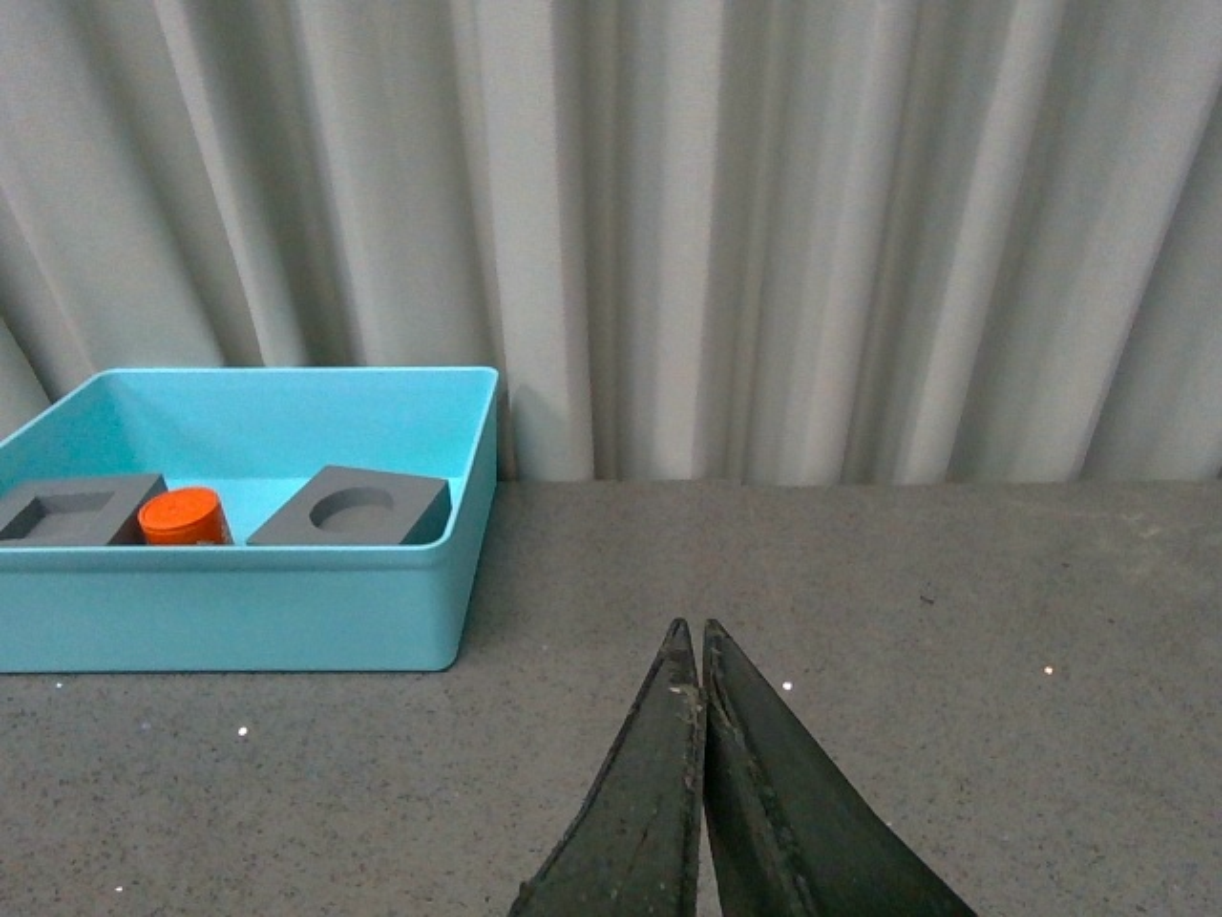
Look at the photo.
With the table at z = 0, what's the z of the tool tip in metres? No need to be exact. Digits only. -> 0.27
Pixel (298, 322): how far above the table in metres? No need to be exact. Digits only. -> 0.13
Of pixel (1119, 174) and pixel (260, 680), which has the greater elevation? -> pixel (1119, 174)
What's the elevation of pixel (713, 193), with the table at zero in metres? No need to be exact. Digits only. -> 0.24
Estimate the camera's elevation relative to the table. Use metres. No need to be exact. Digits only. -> 0.34
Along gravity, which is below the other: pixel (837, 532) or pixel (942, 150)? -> pixel (837, 532)
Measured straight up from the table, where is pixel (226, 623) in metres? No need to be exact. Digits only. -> 0.04
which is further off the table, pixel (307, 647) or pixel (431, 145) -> pixel (431, 145)
